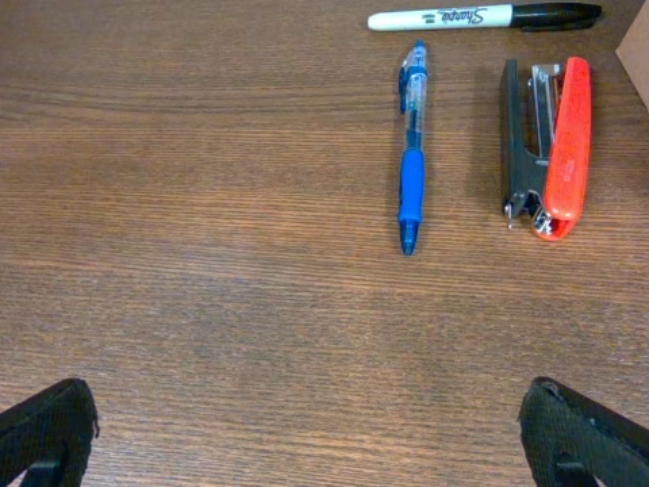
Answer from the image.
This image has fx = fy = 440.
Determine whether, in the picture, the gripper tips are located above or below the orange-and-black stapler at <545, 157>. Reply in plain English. The gripper tips appear below the orange-and-black stapler at <545, 157> in the picture.
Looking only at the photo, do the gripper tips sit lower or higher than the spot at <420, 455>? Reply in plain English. The gripper tips are higher in the photo.
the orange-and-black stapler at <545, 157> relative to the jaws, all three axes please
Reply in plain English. Shift 4.2 inches right, 0.8 inches up and 5.1 inches forward.
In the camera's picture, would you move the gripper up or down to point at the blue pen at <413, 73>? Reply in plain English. Camera frame says up.
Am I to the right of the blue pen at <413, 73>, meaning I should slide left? No.
